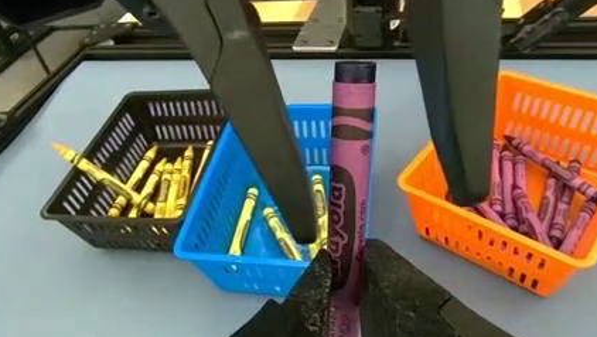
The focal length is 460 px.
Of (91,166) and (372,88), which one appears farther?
(91,166)

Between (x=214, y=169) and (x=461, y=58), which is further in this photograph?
(x=214, y=169)

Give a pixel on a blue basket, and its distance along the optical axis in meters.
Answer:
(236, 242), 0.327 meters

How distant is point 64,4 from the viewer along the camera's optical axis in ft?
0.43

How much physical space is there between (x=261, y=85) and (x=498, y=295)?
10.02 inches

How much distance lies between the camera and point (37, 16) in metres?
0.13

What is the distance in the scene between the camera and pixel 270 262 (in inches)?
9.99

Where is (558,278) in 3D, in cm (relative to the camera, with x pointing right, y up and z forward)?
(14.3, -6.1, 25.4)

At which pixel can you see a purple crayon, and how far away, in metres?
(352, 166), 0.095 metres

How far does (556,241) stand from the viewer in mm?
299

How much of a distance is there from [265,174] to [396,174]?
11.57 inches

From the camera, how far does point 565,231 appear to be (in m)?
0.31

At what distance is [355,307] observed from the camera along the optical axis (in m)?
0.08

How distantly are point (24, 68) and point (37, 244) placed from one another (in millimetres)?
2585

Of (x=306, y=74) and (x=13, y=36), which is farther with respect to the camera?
(x=13, y=36)

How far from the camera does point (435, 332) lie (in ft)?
0.21

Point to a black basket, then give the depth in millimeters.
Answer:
(116, 149), 387 millimeters

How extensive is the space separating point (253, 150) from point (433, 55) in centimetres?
4.1

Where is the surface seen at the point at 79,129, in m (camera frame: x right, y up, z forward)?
(-0.229, 0.041, 0.473)

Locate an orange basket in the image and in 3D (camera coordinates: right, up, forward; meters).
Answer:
(562,136), at (0.198, 0.024, 0.350)

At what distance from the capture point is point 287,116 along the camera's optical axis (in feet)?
0.31
